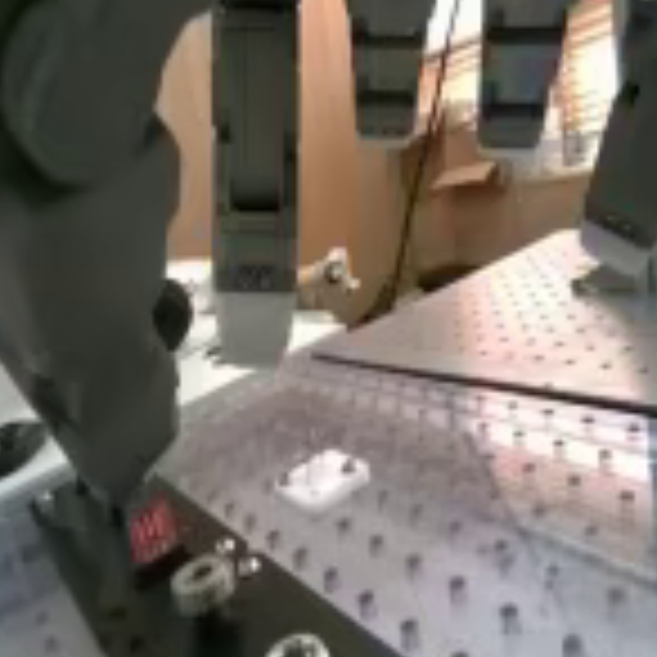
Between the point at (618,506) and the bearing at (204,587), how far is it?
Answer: 6.4 in
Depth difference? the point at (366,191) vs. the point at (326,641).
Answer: 123.5 in
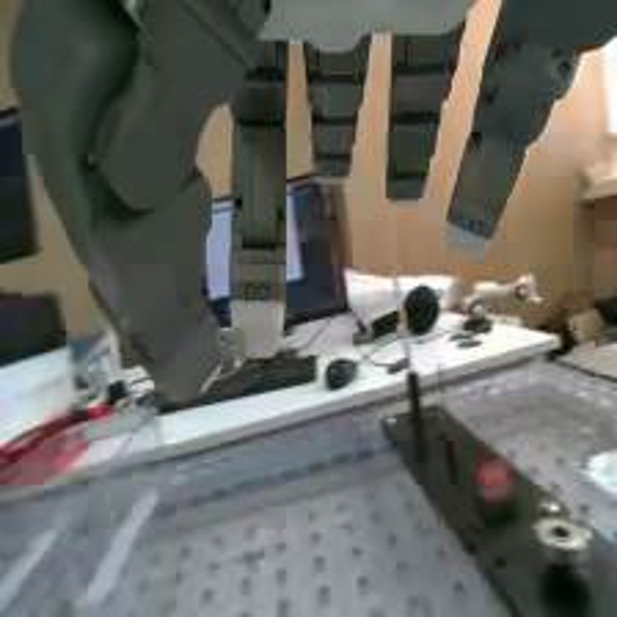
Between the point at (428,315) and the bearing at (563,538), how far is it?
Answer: 34.6 in
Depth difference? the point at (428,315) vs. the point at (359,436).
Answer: 25.2 in
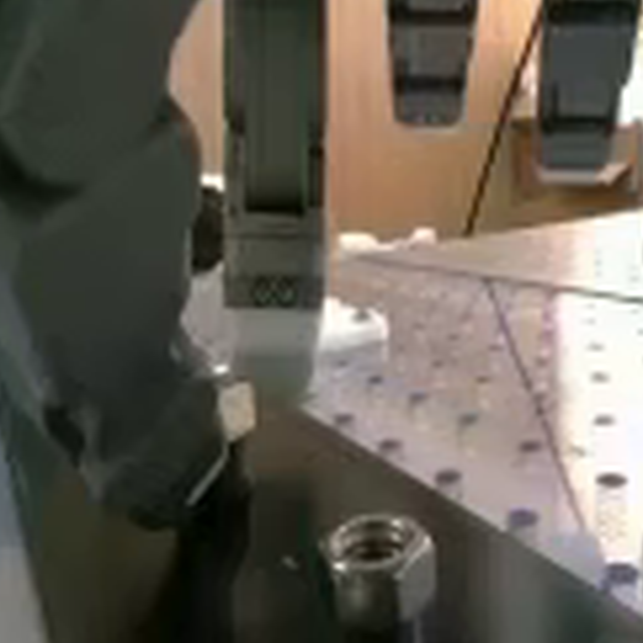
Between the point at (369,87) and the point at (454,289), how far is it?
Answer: 107.7 in
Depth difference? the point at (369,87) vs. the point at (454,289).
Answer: 104.0 in
